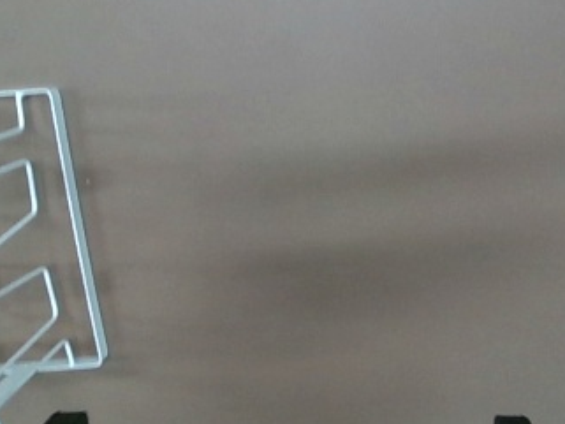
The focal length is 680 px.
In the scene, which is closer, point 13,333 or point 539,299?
point 539,299

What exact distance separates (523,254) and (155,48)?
1.056ft

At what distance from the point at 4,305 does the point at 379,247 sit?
0.31 m

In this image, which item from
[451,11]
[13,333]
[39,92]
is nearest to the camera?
[451,11]

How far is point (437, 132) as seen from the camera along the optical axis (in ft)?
1.65

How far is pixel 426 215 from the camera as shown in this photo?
20.56 inches

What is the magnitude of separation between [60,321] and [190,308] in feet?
0.36

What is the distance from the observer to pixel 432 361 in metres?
0.56

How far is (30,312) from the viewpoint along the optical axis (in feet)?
1.92

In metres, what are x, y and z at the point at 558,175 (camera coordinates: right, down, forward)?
(0.209, -0.028, 0.500)

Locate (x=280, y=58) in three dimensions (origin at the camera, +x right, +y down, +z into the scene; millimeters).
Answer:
(-1, -113, 501)

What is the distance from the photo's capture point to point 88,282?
56.9 cm

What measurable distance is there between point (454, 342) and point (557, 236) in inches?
4.64

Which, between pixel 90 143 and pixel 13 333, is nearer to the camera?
pixel 90 143

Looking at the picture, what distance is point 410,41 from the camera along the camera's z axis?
0.48 meters

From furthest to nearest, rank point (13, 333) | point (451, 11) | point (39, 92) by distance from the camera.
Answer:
1. point (13, 333)
2. point (39, 92)
3. point (451, 11)

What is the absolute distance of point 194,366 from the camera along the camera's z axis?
58.4 centimetres

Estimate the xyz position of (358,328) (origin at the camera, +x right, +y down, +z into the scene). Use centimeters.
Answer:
(6.2, 9.3, 55.6)

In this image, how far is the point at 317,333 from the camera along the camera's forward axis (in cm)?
56.2

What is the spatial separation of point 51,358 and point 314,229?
0.25 m

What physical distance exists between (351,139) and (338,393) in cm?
21.5

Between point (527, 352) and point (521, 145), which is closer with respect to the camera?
point (521, 145)

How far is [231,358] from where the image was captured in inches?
22.74
